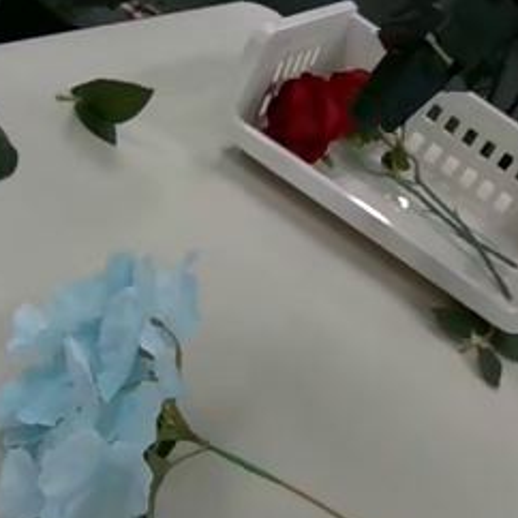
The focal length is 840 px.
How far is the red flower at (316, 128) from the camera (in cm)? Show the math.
True size ≈ 8.2 cm
Opposite edges: (316, 75), (316, 159)
Apparent size = 159 - 75 = 84 px
Depth = focal length · true size / apparent size = 840 · 8.2 / 84 = 82.0 cm
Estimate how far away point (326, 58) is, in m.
0.939
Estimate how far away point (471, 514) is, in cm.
59.0
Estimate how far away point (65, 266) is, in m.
0.578
